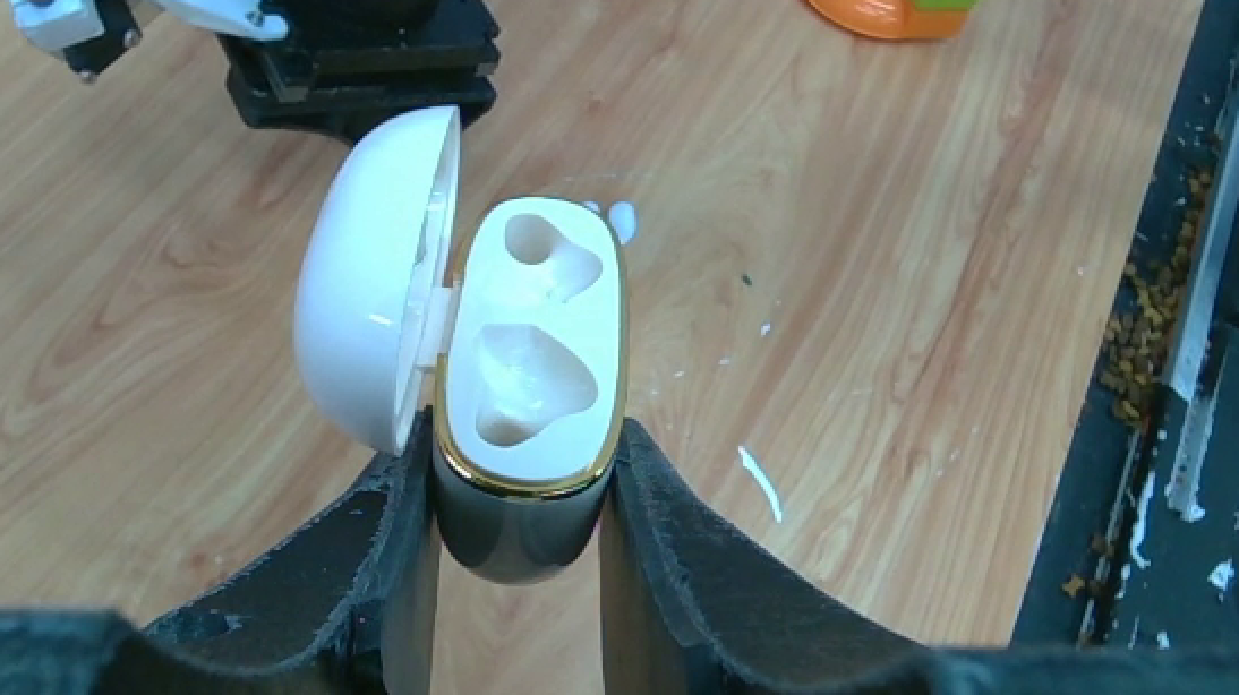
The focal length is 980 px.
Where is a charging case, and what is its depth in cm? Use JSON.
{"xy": [506, 327], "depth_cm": 12.3}
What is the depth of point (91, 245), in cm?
41.8
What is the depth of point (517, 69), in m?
0.490
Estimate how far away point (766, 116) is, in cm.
49.3
